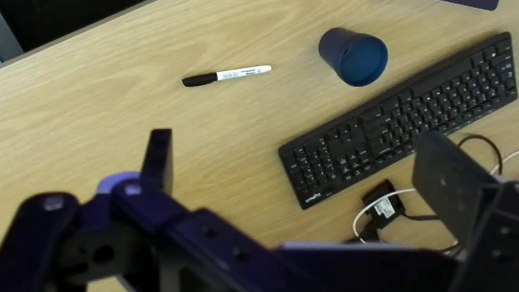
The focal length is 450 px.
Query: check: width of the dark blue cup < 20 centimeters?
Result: yes
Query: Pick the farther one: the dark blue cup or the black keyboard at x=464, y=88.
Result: the black keyboard
